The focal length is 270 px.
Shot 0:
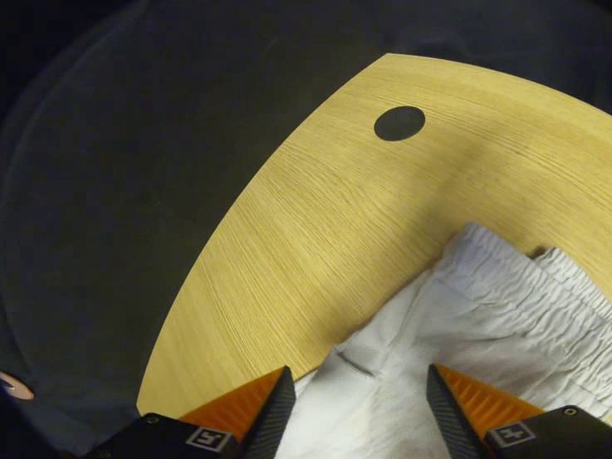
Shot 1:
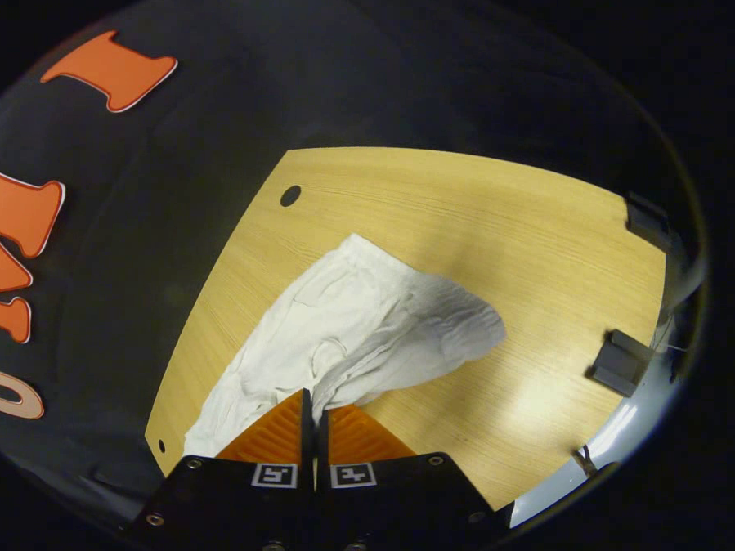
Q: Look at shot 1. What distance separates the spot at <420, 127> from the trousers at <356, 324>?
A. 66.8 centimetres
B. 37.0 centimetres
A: A
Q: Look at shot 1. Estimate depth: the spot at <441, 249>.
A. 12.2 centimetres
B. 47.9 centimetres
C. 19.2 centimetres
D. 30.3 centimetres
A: D
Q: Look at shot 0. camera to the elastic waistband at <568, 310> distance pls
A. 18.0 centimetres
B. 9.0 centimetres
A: B
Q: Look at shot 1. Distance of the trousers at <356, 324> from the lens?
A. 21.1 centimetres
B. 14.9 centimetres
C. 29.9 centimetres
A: C
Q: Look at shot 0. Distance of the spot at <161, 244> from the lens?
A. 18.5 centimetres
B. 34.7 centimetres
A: B
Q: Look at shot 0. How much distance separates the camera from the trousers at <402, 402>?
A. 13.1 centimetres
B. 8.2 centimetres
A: A
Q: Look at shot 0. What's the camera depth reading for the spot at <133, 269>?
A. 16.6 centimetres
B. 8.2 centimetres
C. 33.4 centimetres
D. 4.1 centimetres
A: C
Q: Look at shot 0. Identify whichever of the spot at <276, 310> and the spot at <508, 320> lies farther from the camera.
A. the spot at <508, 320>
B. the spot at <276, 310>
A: B
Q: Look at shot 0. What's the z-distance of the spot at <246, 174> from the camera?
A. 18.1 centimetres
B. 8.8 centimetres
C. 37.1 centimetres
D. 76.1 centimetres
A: C
